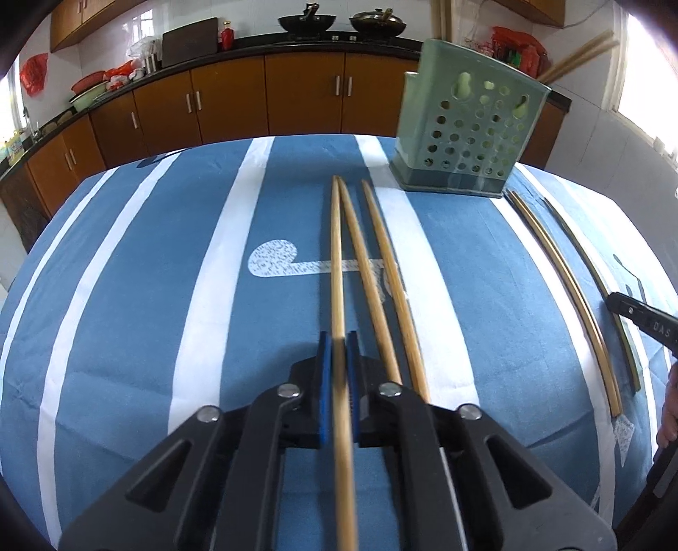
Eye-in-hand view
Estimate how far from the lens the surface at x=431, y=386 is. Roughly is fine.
around 0.12 metres
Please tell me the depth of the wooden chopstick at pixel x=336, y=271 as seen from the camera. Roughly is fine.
around 0.16 metres
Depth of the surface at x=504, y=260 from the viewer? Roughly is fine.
around 0.18 metres
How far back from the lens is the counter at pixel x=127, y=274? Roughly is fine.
around 0.15 metres
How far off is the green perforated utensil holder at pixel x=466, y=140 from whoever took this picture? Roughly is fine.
around 0.19 metres
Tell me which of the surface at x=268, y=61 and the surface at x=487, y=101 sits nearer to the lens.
the surface at x=487, y=101
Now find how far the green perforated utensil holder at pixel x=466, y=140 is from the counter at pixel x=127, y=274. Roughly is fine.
around 0.31 metres
